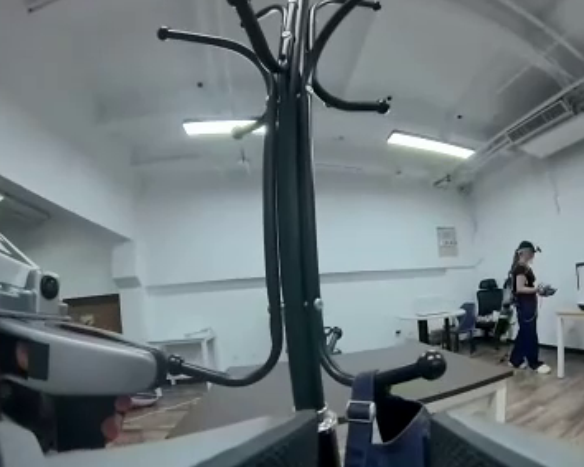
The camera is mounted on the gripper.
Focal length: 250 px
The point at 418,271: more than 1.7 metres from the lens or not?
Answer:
yes
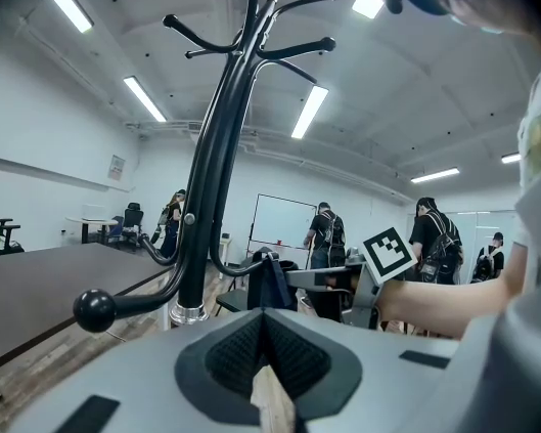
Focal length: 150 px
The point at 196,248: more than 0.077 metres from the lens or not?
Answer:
yes
